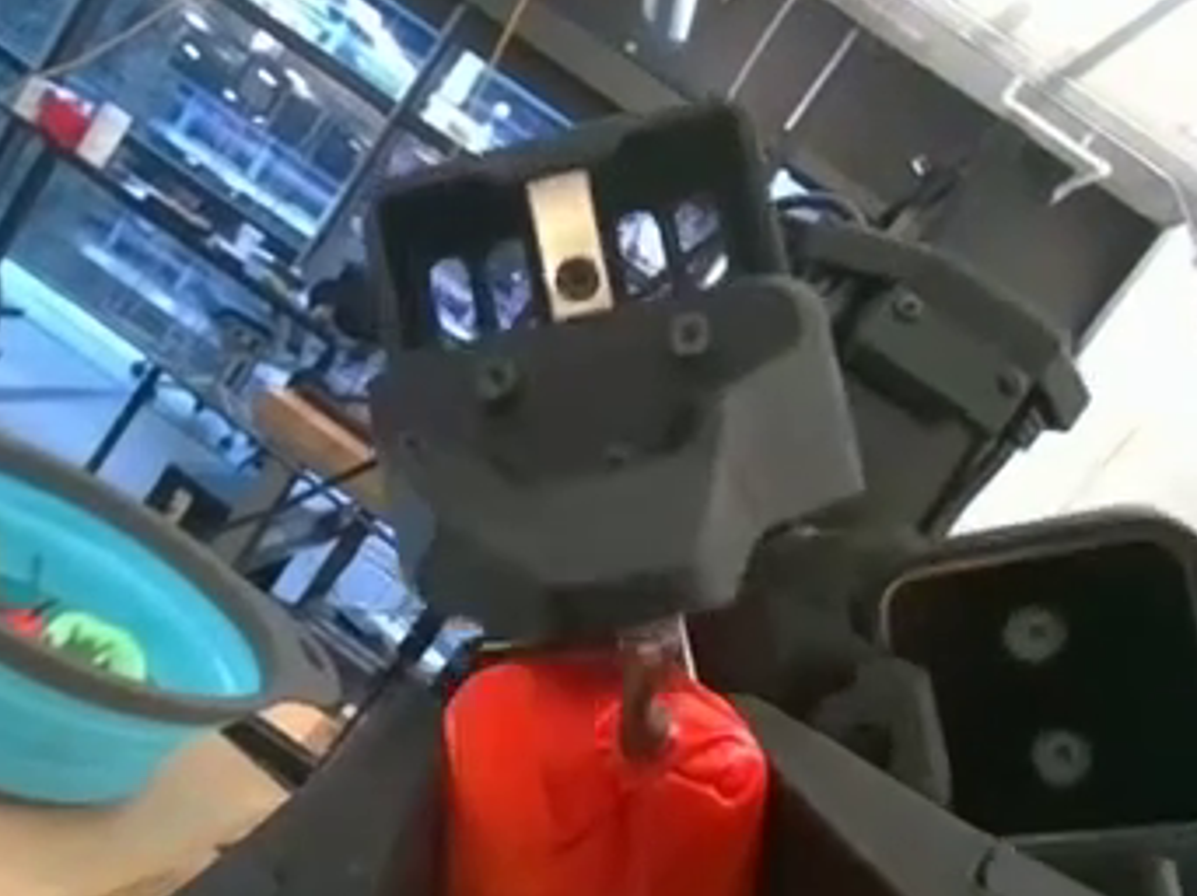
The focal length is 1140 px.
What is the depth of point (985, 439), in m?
0.23
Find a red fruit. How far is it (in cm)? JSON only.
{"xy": [596, 827], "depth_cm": 8.5}
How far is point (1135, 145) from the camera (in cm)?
398.3
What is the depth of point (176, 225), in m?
3.96
